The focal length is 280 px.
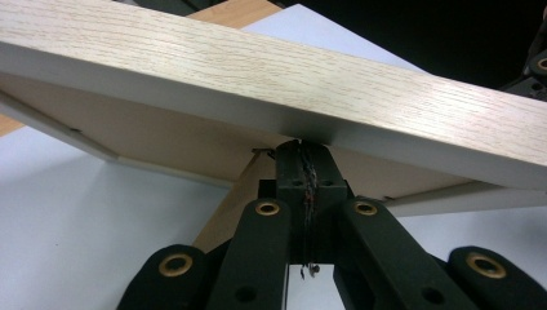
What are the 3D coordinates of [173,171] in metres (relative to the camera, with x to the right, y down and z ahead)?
(-0.093, 0.015, 0.258)

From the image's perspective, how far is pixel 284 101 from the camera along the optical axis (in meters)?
0.075

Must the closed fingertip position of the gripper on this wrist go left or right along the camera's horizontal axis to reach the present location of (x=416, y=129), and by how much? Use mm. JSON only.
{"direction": "right", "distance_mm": 39}

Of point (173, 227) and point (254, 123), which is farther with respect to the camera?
point (173, 227)

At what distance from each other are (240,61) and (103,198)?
0.727ft

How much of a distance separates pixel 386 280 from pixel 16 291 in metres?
0.252

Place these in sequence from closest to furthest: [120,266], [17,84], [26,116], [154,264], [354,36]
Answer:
[154,264]
[17,84]
[26,116]
[120,266]
[354,36]

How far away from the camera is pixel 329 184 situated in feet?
0.268

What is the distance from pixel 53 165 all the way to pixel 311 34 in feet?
1.256

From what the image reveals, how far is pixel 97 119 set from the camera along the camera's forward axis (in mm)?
171

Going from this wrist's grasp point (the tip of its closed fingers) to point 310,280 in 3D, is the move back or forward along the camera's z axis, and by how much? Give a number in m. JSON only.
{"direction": "forward", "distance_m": 0.108}

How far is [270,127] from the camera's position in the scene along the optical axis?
0.286 feet

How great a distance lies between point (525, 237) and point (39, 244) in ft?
1.413

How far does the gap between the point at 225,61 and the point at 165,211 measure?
0.647 feet

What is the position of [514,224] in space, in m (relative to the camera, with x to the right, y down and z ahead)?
(0.243, 0.070, 0.281)

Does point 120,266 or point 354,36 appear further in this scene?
point 354,36

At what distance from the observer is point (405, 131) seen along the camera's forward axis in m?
0.094

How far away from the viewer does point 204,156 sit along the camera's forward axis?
0.676 feet

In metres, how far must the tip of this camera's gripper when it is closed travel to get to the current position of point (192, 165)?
0.145

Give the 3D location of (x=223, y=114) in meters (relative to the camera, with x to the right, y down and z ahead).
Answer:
(-0.017, -0.014, 0.093)

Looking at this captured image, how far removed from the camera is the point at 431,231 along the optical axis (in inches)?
10.36

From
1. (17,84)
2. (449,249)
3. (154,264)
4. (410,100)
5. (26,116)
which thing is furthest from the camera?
(449,249)

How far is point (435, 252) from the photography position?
0.251 metres

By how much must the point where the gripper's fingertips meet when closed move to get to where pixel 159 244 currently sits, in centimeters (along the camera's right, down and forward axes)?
(-10.1, 6.4, 10.9)

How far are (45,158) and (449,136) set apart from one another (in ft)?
1.023

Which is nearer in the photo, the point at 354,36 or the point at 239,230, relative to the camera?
the point at 239,230

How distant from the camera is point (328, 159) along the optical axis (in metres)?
0.092
